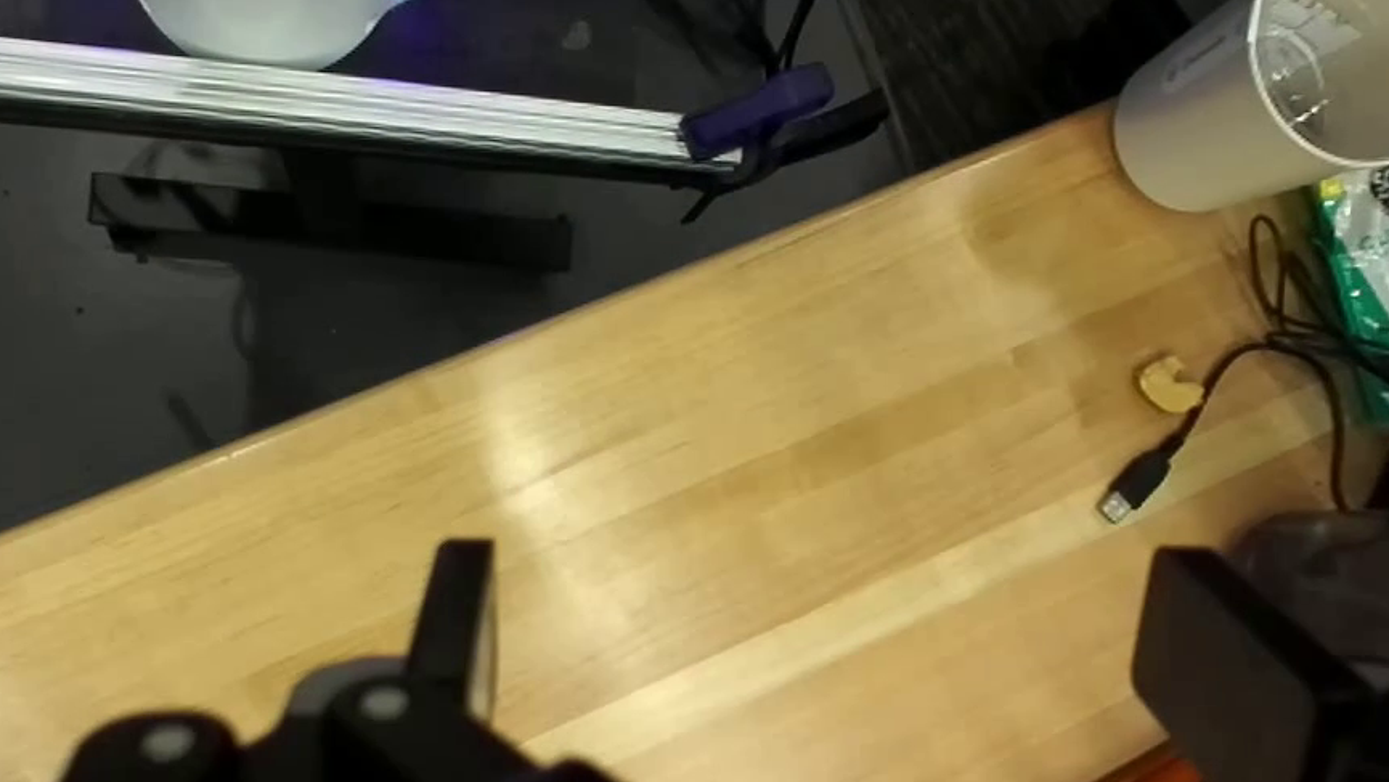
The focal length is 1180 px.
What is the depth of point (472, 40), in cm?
66.7
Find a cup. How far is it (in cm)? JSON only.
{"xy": [1301, 87], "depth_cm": 56.6}
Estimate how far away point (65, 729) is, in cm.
51.3
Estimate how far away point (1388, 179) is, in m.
0.600
